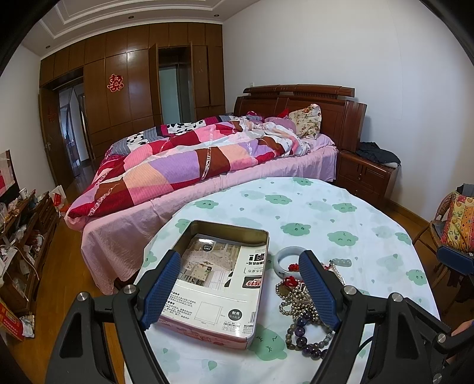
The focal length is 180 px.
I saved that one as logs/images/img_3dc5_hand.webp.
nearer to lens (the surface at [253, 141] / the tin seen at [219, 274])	tin seen at [219, 274]
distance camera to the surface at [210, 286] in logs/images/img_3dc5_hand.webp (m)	0.3
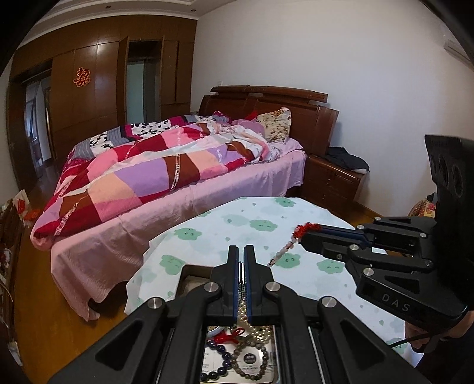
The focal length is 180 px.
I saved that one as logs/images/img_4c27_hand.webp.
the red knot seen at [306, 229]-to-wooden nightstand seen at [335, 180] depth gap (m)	1.2
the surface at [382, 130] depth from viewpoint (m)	1.2
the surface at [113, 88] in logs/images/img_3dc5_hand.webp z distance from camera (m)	2.0
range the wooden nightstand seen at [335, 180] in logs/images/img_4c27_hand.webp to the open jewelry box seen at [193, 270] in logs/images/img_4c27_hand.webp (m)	1.4
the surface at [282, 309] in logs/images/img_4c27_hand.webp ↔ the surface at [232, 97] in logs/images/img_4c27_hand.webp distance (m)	2.6
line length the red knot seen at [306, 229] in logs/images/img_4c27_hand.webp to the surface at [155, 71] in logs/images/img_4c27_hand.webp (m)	3.6
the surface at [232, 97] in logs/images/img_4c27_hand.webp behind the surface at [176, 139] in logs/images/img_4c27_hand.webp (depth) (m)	1.0
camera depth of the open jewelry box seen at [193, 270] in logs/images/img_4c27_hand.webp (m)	0.3
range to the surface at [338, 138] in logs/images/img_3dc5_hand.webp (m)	1.5
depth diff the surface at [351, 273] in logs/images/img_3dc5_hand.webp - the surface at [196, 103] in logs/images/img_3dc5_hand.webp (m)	-2.7
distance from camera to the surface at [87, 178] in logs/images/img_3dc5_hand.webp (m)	2.6
